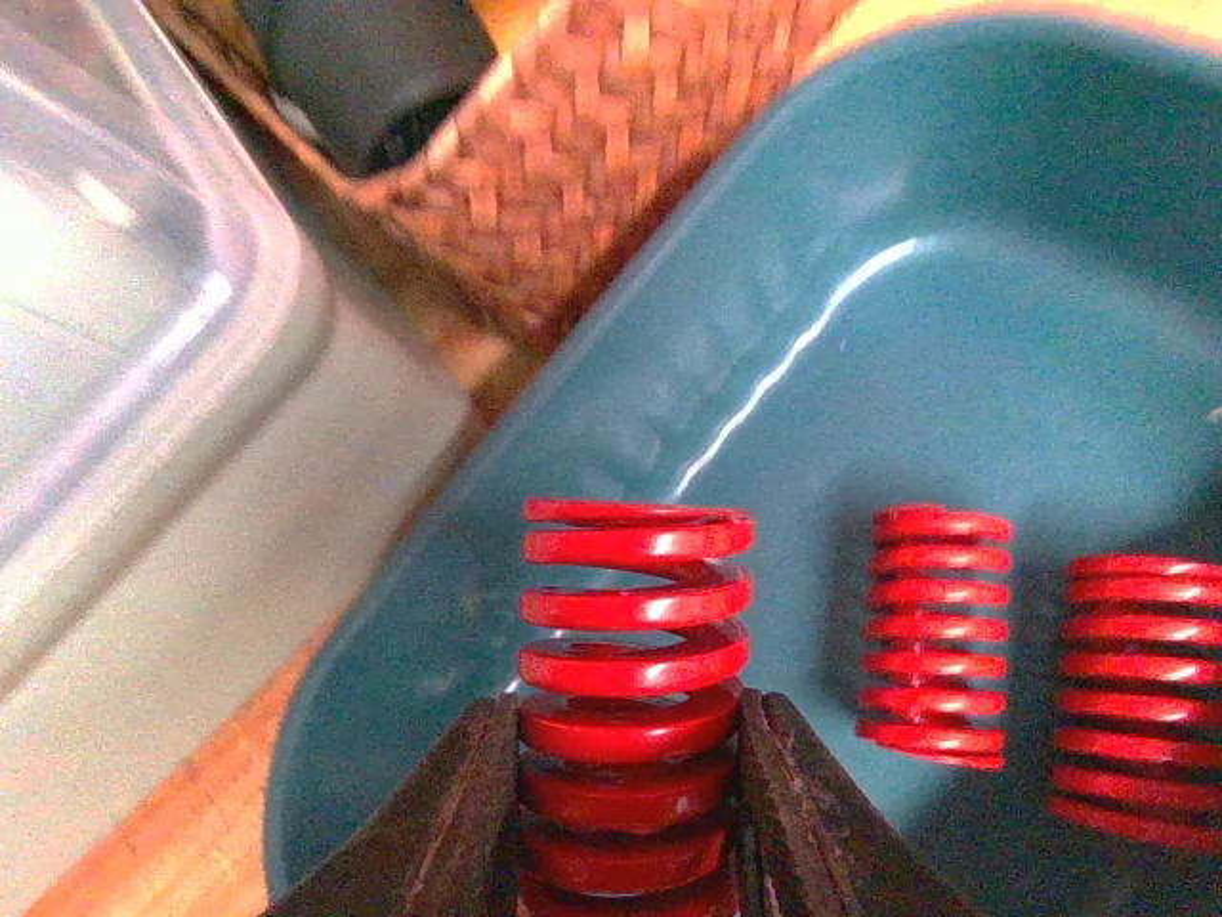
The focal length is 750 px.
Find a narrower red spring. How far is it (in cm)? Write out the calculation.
Location: (927, 702)
Edges: (929, 757), (948, 511)
Span in pixels = sqrt((948 - 929)^2 + (757 - 511)^2) = 247 px
Actual span ≈ 5.1 cm
Distance from the camera = focal length * actual span / span in pixels = 750 * 5.1 / 247 = 15.5 cm
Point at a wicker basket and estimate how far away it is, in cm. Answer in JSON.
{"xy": [596, 123], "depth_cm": 19.0}
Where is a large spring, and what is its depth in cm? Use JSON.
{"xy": [625, 778], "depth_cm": 8.0}
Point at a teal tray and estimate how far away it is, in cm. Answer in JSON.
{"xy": [940, 287], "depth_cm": 19.9}
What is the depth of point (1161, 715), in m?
0.135
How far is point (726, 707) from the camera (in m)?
0.083
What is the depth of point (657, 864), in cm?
7.6
